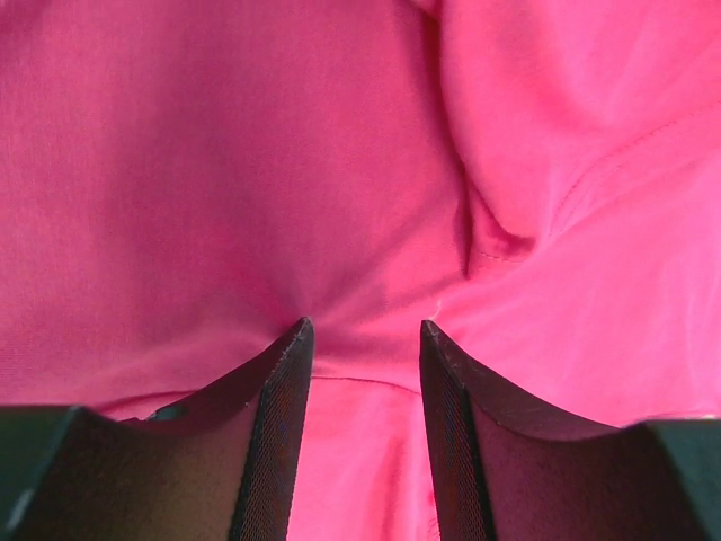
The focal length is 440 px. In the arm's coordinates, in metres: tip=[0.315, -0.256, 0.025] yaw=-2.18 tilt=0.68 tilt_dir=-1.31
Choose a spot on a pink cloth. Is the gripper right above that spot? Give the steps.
Pink cloth: at (227, 169)
Going straight down, the gripper lands at: (350, 320)
Offset right in the image ≈ -0.039 m
Offset up in the image ≈ 0.056 m
Image right, in the arm's axes = (cos(yaw), sin(yaw)) = (cos(-2.18), sin(-2.18)) = (-0.572, -0.820)
Image up, in the arm's axes = (-sin(yaw), cos(yaw)) = (0.820, -0.572)
Move = offset right × image right + offset up × image up = -0.039 × (-0.572, -0.820) + 0.056 × (0.820, -0.572) = (0.068, 0.000) m
New position = tip + move = (0.315, -0.256) + (0.068, 0.000) = (0.383, -0.256) m
Distance to move = √(0.068² + 0.000²) = 0.068 m
Lined up (within 0.02 m)? 0.068 ≥ 0.02, so no
